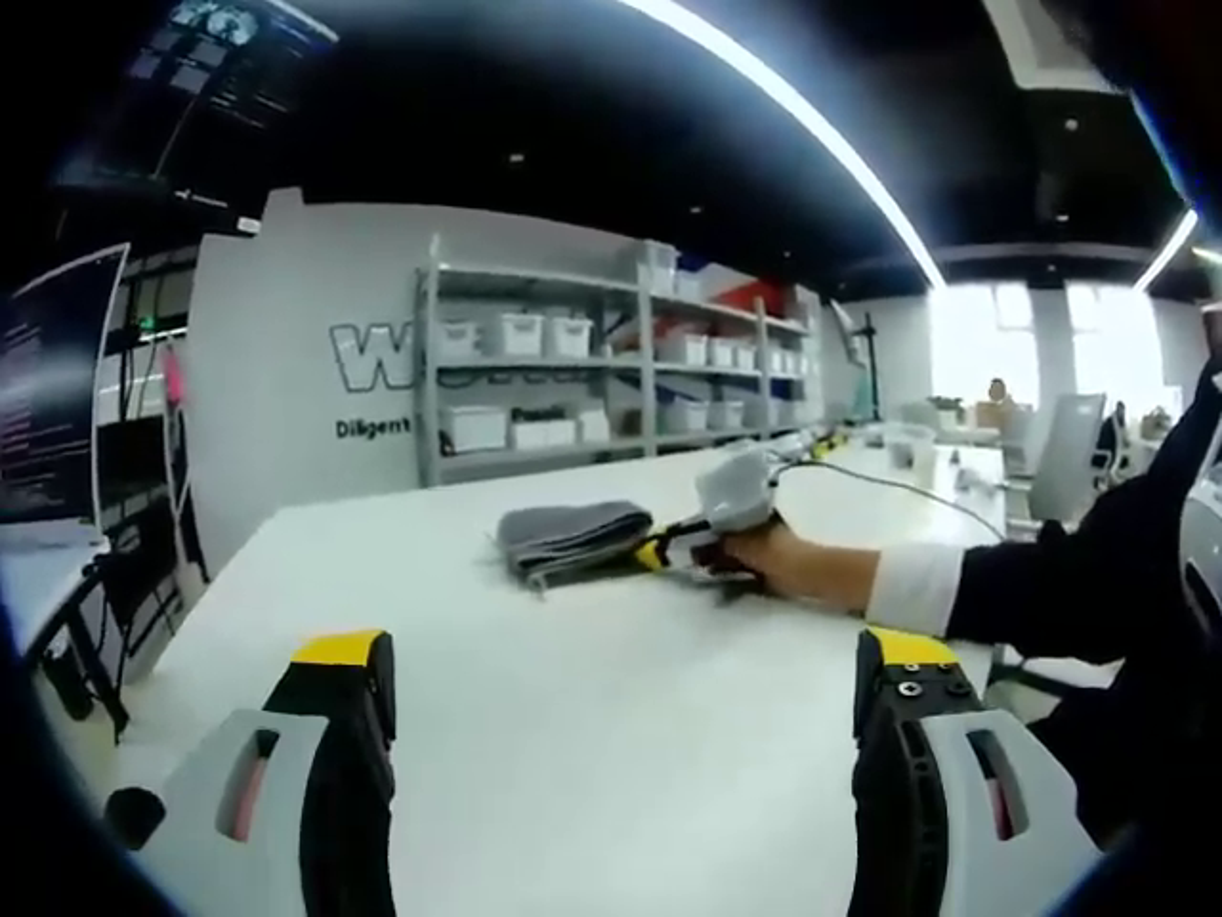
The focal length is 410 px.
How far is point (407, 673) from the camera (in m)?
0.259
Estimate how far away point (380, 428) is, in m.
2.354
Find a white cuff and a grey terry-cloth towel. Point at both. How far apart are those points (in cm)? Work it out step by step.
White cuff: pixel (919, 574), depth: about 26.5 cm
Grey terry-cloth towel: pixel (545, 543), depth: about 45.0 cm
Difference across the image: about 34.0 cm
Depth difference = 45.0 - 26.5 = 18.5 cm
Total distance = sqrt(difference across the image^2 + depth difference^2) = sqrt(34.0^2 + 18.5^2) = 38.7 cm
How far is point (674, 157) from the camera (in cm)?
234.1
